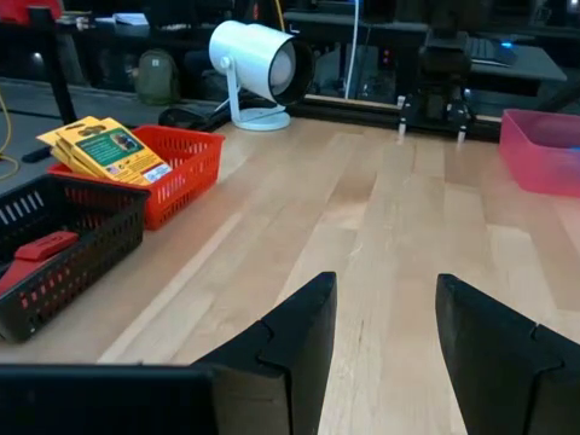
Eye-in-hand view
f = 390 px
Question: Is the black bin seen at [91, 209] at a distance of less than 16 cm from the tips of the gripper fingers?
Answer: No.

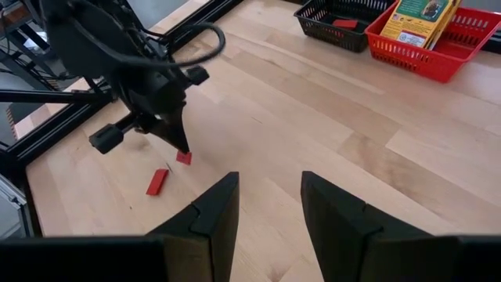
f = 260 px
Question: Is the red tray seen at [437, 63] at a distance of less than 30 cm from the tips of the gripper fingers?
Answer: No.

